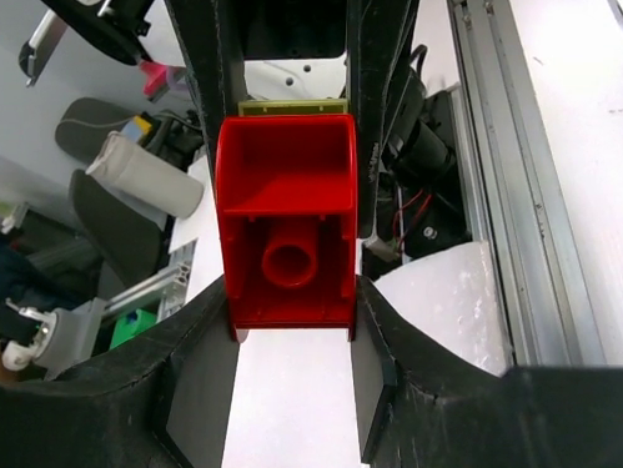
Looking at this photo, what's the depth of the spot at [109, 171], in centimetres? Roughly 79.6 cm
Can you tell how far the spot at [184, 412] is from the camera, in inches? Roughly 3.2 in
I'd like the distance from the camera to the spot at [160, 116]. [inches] Roughly 103.7 in
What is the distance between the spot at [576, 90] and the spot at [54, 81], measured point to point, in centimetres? Roughly 274.3 cm
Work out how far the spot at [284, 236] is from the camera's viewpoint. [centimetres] Roughly 11.4 cm
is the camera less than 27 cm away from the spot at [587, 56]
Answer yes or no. No
